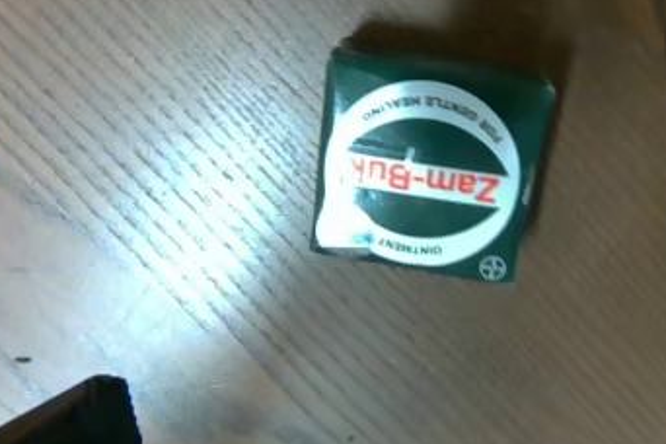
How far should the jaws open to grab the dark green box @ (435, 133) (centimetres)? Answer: about 6.1 centimetres
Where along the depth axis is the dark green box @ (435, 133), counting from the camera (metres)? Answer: about 0.176 metres
